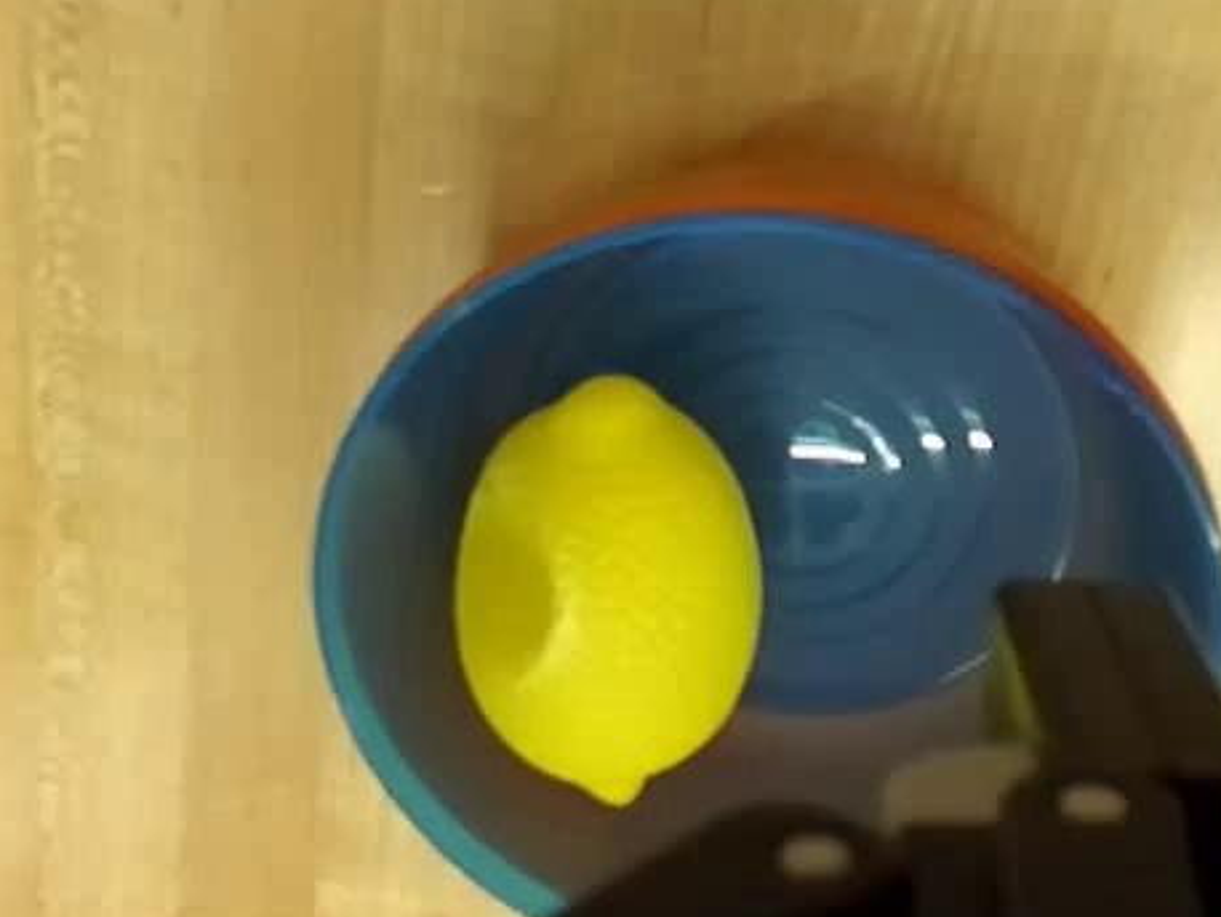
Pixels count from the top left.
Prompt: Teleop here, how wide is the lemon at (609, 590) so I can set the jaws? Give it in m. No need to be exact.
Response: 0.05 m

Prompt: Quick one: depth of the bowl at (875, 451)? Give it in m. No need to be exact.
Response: 0.29 m

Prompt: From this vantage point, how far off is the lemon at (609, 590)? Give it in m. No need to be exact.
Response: 0.26 m

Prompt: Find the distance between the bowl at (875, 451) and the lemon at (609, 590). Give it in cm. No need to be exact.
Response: 5 cm

